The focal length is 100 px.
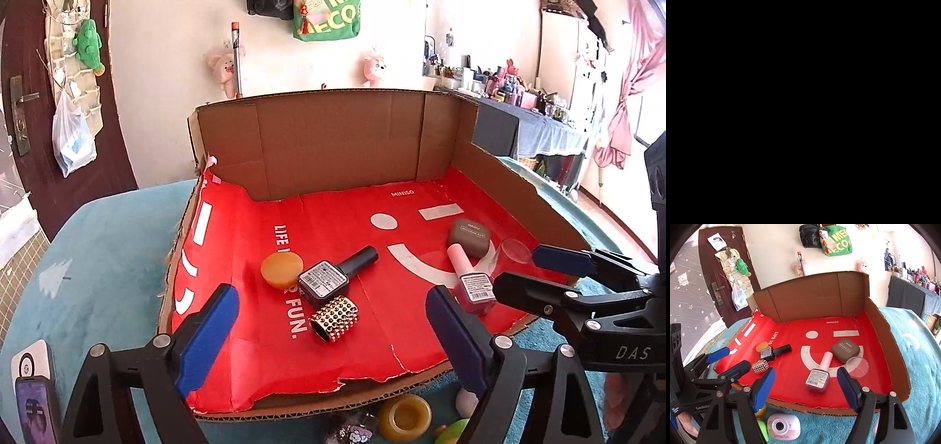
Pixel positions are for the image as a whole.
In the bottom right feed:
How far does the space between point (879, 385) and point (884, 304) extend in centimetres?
151.6

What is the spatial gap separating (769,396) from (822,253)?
4.358 feet

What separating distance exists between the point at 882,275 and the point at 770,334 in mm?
1453

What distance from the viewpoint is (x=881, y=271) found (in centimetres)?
80.9

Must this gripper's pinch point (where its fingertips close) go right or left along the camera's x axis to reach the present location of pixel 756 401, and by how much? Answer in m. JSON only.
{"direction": "left", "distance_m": 0.039}

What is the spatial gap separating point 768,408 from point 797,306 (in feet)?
0.913

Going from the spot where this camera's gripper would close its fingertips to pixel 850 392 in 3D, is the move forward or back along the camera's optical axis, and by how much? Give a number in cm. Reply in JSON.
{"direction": "back", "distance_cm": 5.5}

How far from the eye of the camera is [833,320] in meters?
0.292

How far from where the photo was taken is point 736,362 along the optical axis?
225mm

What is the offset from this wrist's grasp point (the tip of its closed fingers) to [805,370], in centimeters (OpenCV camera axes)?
(-0.3, 1.9, 6.3)

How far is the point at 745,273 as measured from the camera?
2.880ft

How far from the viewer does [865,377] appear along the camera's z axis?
14.8cm

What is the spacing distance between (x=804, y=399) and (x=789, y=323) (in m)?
0.251

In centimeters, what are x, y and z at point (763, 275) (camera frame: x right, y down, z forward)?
(-59.2, -91.2, 115.1)

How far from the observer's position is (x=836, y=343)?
0.659 feet

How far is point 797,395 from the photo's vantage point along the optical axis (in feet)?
0.514

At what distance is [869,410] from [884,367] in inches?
4.78

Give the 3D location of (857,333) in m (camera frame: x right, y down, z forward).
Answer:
(0.129, -0.020, 0.234)

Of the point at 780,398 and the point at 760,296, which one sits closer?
the point at 780,398

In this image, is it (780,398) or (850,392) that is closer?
(850,392)

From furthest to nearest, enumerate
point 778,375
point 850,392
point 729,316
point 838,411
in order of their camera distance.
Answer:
point 729,316
point 778,375
point 838,411
point 850,392

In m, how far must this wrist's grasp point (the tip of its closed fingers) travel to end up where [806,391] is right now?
0.057

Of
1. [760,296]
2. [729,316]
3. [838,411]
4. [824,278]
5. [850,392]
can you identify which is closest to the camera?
[850,392]

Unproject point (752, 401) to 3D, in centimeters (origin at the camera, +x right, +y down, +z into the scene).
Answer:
(-4.1, 4.6, 6.3)

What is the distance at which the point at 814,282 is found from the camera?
241mm

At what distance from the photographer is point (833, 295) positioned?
0.255 meters

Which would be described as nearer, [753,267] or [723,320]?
[723,320]
